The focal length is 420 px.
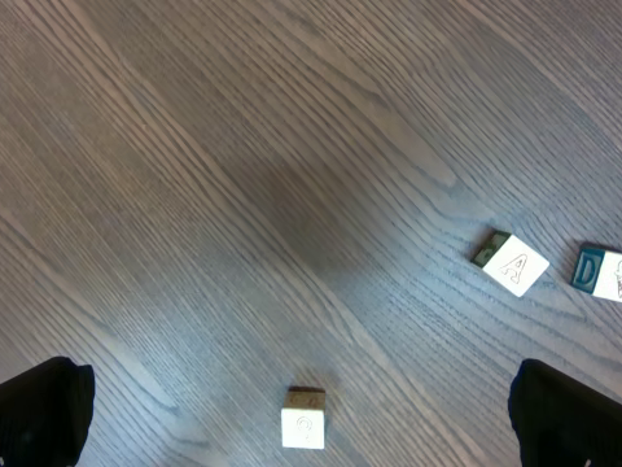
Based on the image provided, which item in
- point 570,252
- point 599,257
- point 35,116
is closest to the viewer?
point 599,257

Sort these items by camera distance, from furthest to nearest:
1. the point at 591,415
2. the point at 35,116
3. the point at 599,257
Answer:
1. the point at 35,116
2. the point at 599,257
3. the point at 591,415

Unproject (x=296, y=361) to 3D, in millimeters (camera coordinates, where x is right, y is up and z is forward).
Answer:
(-12, -99, 327)

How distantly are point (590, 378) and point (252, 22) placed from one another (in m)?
0.354

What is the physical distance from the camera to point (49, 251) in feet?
1.112

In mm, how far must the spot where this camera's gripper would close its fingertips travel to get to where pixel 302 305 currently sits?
229

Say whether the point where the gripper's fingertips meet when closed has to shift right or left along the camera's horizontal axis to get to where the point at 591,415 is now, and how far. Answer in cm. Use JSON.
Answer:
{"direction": "right", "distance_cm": 5.3}

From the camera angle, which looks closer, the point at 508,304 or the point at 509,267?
the point at 509,267

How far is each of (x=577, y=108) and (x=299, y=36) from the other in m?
0.197

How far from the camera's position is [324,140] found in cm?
31.0

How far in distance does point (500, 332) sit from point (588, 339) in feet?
0.194

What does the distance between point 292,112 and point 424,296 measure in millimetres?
166

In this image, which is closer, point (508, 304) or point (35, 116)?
point (508, 304)

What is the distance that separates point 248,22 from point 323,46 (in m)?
0.059

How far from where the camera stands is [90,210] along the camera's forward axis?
33.2 centimetres

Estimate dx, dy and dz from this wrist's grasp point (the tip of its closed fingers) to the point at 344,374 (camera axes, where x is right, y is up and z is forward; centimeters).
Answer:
(3.2, -7.4, 23.0)

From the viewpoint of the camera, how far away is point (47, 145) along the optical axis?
331 mm

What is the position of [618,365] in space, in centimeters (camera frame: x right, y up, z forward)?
(21.6, -9.2, 30.6)

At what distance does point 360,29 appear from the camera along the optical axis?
0.301 m

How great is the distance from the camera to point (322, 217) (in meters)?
0.315

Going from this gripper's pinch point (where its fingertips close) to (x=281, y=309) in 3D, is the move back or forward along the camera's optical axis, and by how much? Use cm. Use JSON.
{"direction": "forward", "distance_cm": 22.9}

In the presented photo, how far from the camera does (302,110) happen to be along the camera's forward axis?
0.310 metres

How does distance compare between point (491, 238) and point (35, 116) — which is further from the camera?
point (35, 116)

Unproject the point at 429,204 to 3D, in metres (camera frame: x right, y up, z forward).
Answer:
(0.084, 0.021, 0.307)

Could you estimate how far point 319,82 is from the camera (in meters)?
0.307

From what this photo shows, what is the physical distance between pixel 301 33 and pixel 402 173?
12.5 cm

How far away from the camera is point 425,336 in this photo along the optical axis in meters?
0.316
